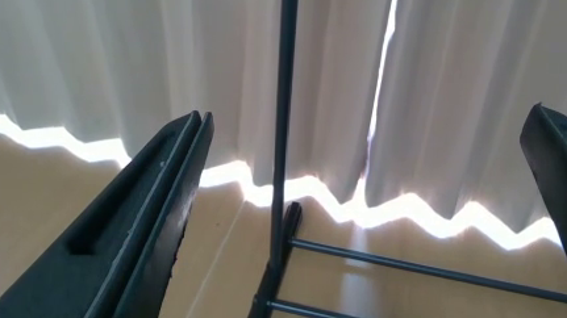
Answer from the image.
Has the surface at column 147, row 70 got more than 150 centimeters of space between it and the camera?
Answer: Nope
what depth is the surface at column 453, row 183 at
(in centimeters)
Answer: 95.3
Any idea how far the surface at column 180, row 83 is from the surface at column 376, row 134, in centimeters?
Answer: 47.0
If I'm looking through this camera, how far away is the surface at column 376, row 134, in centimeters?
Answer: 93.4
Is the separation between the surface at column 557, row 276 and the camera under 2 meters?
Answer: Yep
